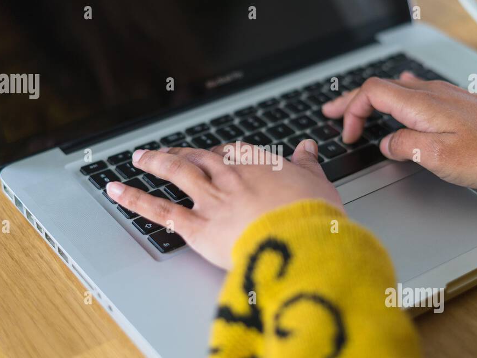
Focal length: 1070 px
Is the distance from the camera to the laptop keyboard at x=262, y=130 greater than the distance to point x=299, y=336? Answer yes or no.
Yes.
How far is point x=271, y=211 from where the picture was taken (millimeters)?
Depth: 567 mm.
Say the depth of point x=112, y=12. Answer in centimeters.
I'd say 67 cm.
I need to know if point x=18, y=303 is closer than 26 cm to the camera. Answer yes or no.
No.
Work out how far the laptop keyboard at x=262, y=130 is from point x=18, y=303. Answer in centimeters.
Around 19 cm, point to point.
